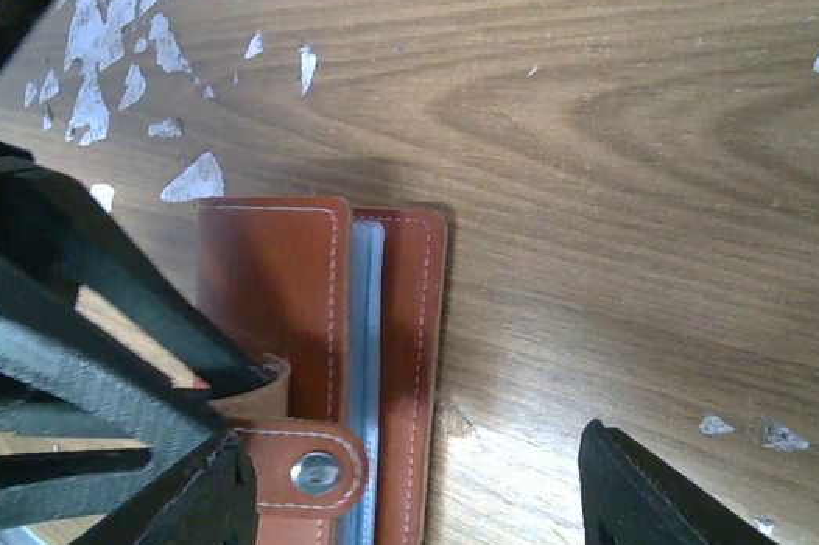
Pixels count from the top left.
Question: What tool-frame translation puts the tip on the brown wallet at (273, 254) in cm? Round it.
Answer: 4 left, 0 up, 7 forward

